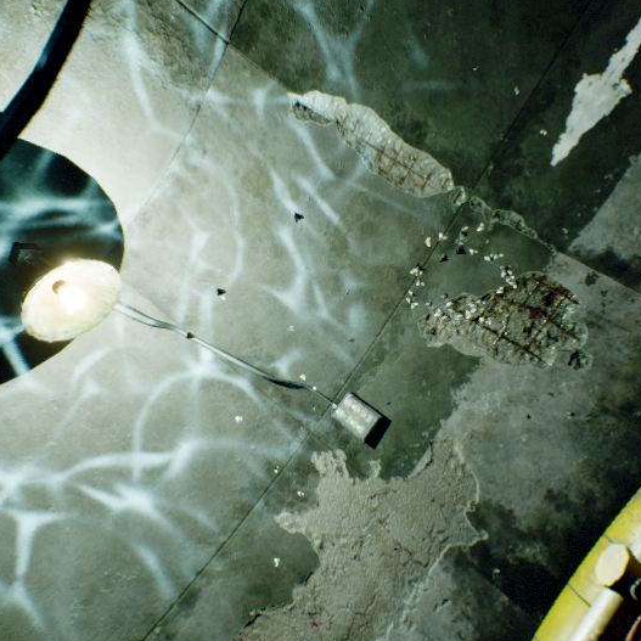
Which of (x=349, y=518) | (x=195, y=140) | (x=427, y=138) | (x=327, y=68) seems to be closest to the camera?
(x=195, y=140)

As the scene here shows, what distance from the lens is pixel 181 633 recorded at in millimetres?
3199

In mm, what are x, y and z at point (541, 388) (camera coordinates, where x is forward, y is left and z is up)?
(3477, -1980, -603)

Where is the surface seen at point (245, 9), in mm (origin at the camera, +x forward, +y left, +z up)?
(2437, 486, 2015)

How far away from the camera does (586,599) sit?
2949 millimetres

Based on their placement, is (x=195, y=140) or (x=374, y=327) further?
(x=374, y=327)

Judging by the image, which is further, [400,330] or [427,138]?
[400,330]

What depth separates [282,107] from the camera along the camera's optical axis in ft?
9.73

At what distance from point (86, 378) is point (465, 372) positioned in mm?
3211

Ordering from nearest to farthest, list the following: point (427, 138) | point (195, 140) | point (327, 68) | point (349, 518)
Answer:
point (195, 140) < point (327, 68) < point (427, 138) < point (349, 518)

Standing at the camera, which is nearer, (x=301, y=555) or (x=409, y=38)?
(x=409, y=38)

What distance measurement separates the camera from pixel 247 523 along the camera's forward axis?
3.62m

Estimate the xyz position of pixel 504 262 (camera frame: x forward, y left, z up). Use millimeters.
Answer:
(3512, -1681, 538)

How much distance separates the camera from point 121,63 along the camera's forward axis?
1.97m

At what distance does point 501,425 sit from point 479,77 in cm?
307

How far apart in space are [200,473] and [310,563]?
126 cm

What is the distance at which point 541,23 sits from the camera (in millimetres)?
3067

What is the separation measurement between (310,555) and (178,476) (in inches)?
54.2

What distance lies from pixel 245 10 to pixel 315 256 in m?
1.90

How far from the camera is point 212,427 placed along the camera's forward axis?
144 inches

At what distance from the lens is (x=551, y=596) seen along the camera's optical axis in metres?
3.32

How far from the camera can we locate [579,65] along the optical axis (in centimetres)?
308

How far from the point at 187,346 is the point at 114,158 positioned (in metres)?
1.67
